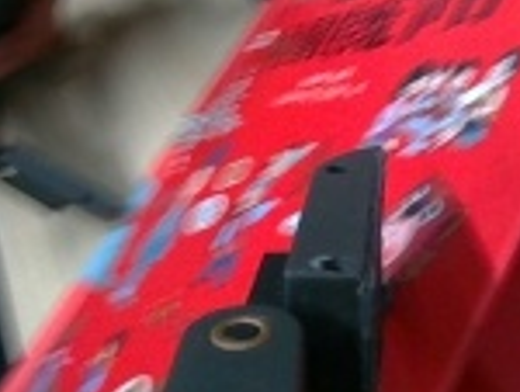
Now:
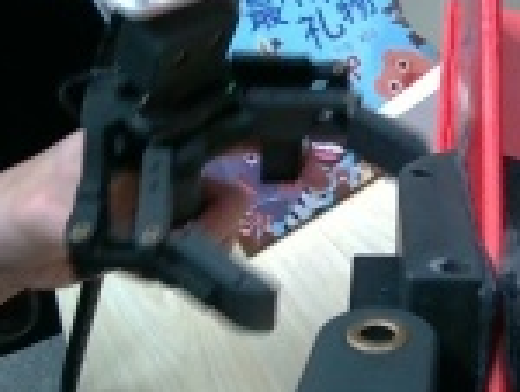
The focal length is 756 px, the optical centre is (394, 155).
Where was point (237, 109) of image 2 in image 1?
moved
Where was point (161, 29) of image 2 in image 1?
moved
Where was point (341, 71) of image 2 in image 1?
moved
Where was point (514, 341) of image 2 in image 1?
on the gripper
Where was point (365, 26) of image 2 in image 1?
out of view
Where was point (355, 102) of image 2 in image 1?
moved
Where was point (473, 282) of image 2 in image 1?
on the gripper
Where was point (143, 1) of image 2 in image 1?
moved
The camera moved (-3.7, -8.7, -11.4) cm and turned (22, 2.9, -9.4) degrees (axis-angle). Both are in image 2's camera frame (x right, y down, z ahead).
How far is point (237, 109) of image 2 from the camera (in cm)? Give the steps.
In image 1: it moved, so can't triangulate
Depth by eye ≈ 30.8 cm
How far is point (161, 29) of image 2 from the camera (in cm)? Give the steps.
In image 1: it moved, so can't triangulate
Depth by eye ≈ 26.2 cm
